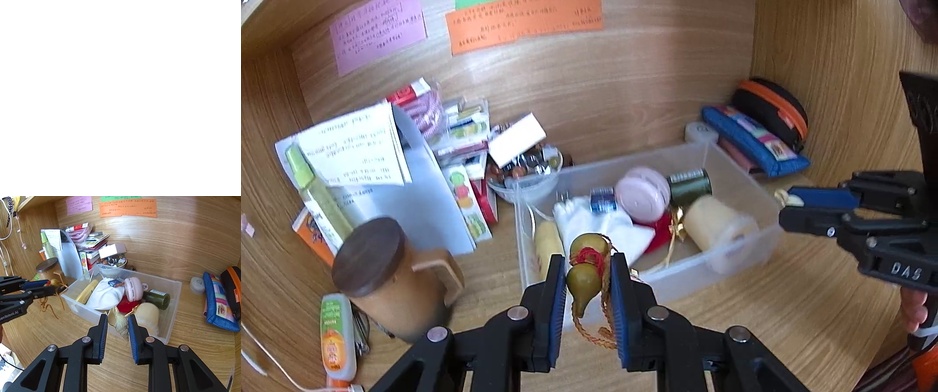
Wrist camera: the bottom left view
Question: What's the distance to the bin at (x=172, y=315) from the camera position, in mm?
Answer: 185 mm.

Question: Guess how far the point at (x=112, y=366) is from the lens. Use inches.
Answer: 7.6 in.

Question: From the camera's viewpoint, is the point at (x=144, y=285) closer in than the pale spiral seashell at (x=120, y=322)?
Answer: No.

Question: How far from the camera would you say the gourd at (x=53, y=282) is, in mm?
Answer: 176 mm.

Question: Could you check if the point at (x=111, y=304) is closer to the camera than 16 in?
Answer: Yes.

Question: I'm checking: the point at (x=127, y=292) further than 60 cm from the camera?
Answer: No.

